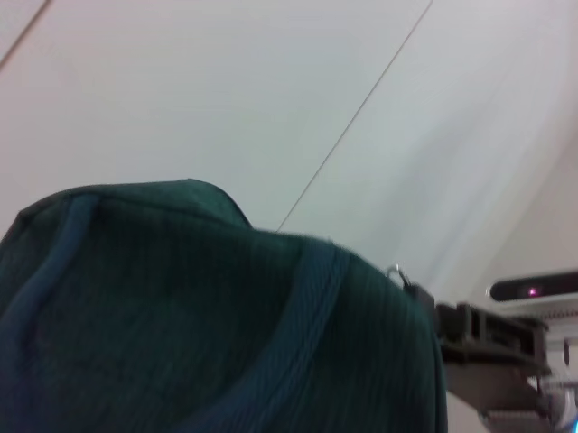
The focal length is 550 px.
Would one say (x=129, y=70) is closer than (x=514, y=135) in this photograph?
Yes

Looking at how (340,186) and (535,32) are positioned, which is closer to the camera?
(340,186)

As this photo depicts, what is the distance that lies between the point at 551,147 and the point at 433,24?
886 mm

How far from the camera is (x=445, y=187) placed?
979mm

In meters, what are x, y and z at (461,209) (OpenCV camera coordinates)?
(0.359, -0.018, 1.110)

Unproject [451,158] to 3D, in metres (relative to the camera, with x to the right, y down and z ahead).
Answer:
(0.282, -0.102, 0.931)

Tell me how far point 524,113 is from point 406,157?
1.490 ft

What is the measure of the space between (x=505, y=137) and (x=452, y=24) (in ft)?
1.482

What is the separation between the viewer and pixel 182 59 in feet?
1.394

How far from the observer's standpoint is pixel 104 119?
0.399 m

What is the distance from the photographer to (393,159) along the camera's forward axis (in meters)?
0.770

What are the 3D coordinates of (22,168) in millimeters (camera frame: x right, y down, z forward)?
(-174, -34, 371)

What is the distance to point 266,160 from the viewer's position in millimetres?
560

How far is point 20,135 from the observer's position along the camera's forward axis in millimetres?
360

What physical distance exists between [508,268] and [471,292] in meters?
0.138

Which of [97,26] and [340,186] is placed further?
[340,186]

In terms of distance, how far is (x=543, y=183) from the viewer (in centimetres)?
156.6

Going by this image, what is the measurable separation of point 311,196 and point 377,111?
5.28 inches

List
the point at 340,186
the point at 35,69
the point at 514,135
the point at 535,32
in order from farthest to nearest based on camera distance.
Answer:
the point at 514,135 → the point at 535,32 → the point at 340,186 → the point at 35,69

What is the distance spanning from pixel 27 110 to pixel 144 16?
0.102 m

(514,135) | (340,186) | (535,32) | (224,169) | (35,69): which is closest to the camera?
(35,69)

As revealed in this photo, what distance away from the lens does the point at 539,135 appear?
127.8cm

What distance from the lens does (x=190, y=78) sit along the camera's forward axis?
1.436 ft
